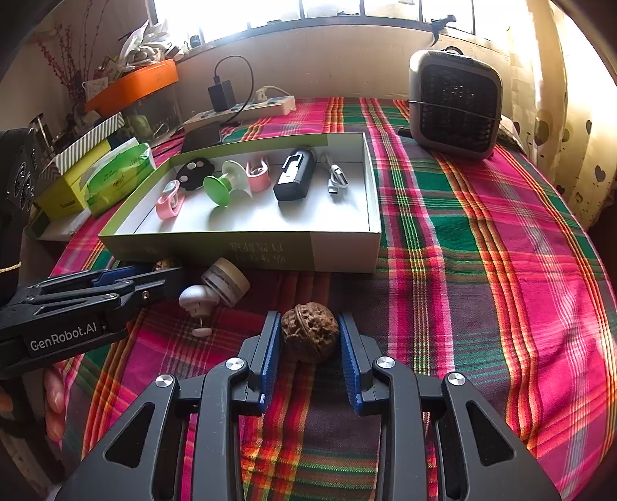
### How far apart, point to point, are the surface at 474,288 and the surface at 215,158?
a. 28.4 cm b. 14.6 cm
a

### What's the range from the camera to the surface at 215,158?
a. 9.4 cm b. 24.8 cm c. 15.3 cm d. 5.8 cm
b

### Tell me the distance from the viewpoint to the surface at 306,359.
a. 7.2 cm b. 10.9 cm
b

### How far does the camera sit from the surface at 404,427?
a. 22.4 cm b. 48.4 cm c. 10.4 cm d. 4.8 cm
d

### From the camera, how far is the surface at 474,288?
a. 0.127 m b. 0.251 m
a

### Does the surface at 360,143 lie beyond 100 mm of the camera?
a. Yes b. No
a

